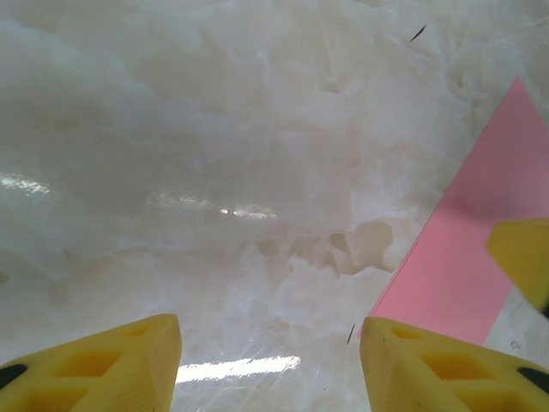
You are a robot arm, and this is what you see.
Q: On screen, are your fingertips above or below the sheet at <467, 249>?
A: below
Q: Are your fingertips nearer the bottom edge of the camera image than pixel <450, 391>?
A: no
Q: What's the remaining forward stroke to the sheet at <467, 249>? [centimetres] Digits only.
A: 10.3
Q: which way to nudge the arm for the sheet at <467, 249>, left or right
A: right
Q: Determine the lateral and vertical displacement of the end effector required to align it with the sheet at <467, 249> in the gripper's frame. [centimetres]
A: right by 11.9, down by 3.9
